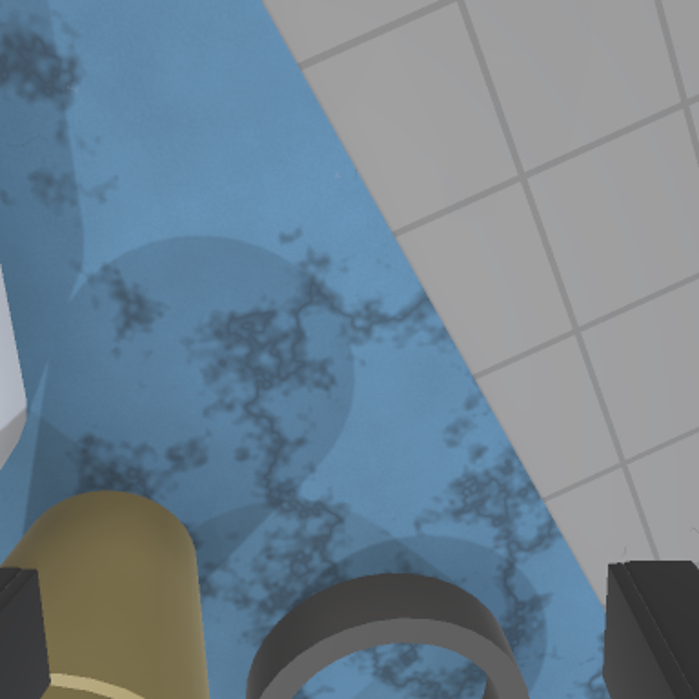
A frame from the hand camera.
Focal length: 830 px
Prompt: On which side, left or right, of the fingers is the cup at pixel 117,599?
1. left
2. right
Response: 1. left

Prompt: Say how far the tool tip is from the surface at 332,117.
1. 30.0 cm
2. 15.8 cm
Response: 2. 15.8 cm

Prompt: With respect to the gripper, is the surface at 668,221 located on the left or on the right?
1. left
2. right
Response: 2. right

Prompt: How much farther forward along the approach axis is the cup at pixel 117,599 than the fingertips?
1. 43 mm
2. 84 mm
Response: 2. 84 mm

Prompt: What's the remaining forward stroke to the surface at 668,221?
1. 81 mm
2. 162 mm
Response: 2. 162 mm

